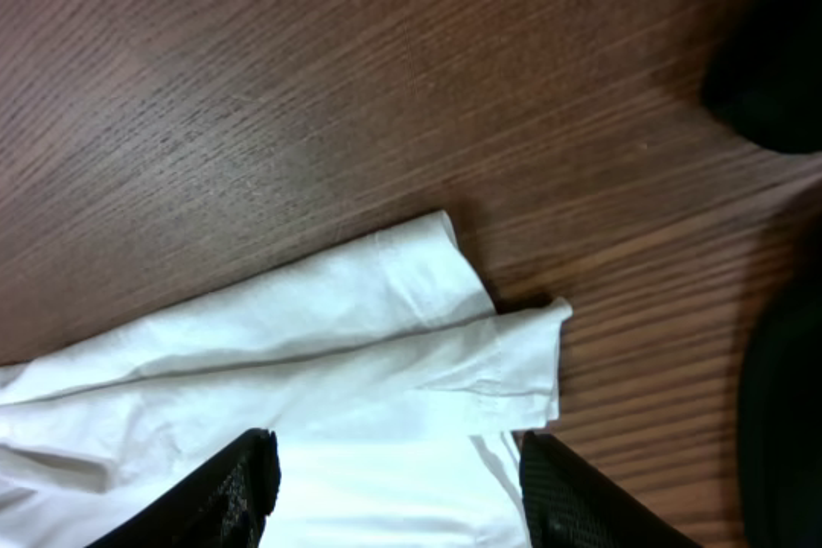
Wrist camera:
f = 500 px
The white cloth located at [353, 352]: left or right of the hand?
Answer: left
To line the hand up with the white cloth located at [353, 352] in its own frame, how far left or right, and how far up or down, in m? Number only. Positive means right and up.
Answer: [-0.018, -0.039]
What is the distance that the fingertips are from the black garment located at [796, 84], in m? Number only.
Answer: 0.121
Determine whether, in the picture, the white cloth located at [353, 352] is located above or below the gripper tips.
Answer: above
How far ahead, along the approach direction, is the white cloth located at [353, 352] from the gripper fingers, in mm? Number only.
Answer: 93
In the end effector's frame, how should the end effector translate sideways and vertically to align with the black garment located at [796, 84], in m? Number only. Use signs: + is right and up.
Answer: [0.091, 0.064]
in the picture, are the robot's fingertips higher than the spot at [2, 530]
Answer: yes
